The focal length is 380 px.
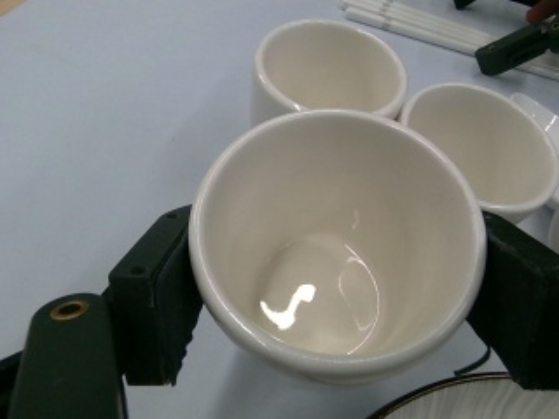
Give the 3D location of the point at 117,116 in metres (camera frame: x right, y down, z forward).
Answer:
(-0.090, -0.052, 0.215)

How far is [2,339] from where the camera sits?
151 mm

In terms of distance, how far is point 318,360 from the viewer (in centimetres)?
6.5

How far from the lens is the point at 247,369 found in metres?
0.15

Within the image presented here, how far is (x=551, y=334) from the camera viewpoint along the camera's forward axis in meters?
0.07

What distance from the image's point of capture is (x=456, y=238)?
0.09 meters

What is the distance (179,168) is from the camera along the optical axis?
0.659 ft

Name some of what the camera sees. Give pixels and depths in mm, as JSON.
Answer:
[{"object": "cup", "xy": [334, 236], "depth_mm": 127}]

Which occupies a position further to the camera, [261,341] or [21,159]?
[21,159]

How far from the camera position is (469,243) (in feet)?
0.27

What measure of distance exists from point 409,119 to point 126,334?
121 mm

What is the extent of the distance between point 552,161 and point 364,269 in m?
0.09

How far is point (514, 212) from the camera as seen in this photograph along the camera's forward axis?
125mm

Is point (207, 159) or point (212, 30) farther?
point (212, 30)

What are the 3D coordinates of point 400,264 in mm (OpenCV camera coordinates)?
(35, 16, 107)

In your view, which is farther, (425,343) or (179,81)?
(179,81)

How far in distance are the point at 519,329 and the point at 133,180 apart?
6.92 inches

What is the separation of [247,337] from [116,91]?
0.20m
